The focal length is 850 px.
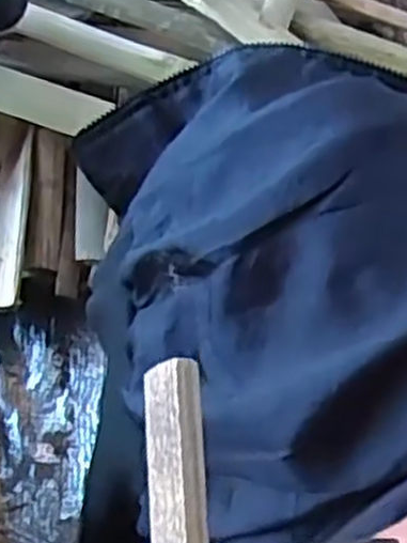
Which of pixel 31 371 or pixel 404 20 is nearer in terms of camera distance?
pixel 31 371

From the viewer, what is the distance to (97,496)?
46.1 centimetres

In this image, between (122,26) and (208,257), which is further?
(122,26)

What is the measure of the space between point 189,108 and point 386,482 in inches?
10.50

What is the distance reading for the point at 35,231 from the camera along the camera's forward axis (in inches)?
21.97

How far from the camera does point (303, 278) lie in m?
0.387

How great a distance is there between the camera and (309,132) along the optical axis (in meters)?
0.414

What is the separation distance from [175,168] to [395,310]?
159mm

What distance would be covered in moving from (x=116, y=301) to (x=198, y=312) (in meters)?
0.068

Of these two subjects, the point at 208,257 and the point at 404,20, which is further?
the point at 404,20

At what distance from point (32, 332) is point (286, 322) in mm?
247

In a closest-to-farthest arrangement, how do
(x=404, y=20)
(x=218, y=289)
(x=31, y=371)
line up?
(x=218, y=289) → (x=31, y=371) → (x=404, y=20)

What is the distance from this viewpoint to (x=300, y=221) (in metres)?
0.394

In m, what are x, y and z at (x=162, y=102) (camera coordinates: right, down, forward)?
(-0.025, -0.104, 0.524)

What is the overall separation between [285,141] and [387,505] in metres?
0.174

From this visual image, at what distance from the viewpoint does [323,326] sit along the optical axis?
0.377m

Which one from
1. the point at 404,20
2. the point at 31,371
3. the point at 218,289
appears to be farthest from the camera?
the point at 404,20

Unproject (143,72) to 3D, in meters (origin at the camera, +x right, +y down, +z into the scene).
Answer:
(-0.040, -0.131, 0.564)

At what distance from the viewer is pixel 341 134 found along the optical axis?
0.406 m

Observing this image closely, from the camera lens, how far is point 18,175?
1.846ft

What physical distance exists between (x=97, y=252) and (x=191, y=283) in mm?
146

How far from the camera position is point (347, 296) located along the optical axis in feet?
1.236

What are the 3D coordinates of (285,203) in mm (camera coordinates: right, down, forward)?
(38, -31, 398)
